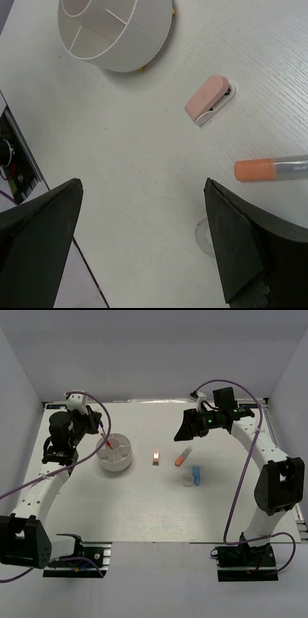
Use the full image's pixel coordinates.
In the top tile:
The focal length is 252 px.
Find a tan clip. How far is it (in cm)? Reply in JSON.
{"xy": [210, 99], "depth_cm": 29.0}
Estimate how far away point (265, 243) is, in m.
0.071
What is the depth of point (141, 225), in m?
0.393
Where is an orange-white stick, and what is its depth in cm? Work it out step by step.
Pixel: (298, 168)
Endpoints: (295, 156), (297, 179)
Span in pixels = sqrt((297 - 295)^2 + (179 - 156)^2) = 23 px
Real span ≈ 2.5 cm
Distance = focal length * real span / span in pixels = 252 * 2.5 / 23 = 27.4 cm
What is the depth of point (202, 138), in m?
0.335
